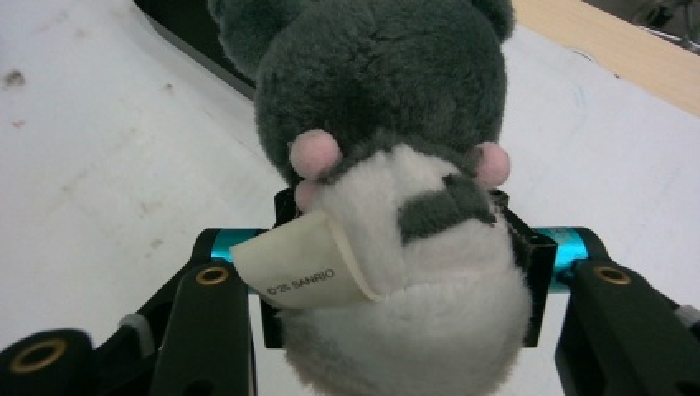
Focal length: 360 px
Input: Where in the image do you see a plush toy, and how far from the camera (in centimeters)?
Output: (x=397, y=165), 6.5 cm
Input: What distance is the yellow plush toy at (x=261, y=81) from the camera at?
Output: I don't see any yellow plush toy in this image.
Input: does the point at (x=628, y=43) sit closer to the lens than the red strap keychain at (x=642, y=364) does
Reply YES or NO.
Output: I can't see the red strap keychain here.
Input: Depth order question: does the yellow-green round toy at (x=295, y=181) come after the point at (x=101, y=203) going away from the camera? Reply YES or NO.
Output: I can't tell, because I don't see any yellow-green round toy.
